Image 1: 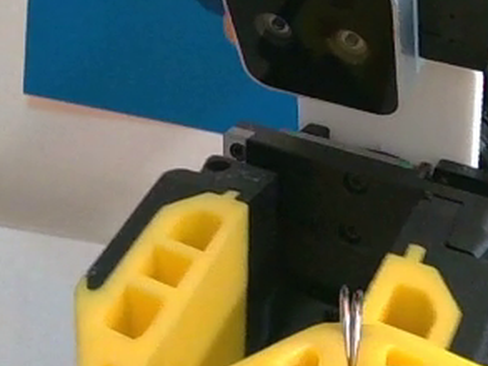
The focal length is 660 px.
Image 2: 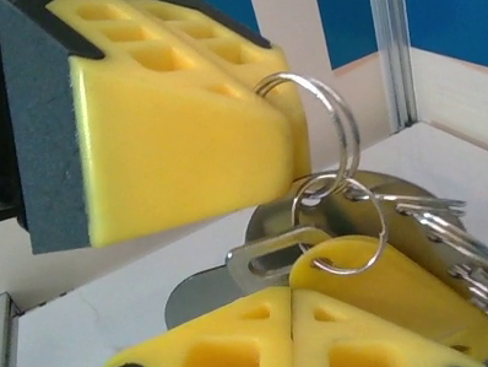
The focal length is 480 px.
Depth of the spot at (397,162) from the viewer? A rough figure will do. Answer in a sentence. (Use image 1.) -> The camera sees the spot at (397,162) at a depth of 0.17 m.
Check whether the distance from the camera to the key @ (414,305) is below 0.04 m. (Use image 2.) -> No
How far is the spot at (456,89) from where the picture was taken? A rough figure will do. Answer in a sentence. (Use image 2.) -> In camera coordinates, the spot at (456,89) has a depth of 0.74 m.
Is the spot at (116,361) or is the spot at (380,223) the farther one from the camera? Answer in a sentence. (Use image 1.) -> Of the two, the spot at (116,361) and the spot at (380,223), the farther is the spot at (380,223).
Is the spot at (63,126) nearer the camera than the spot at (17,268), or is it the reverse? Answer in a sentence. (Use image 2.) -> Between the spot at (63,126) and the spot at (17,268), the lens is nearest to the spot at (63,126).
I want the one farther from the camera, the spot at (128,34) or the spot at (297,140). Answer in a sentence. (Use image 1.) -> When the spot at (128,34) and the spot at (297,140) are compared by camera distance, the farther is the spot at (128,34).
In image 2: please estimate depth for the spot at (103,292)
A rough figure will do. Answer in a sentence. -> Along the camera's viewing axis, the spot at (103,292) is 0.69 m out.
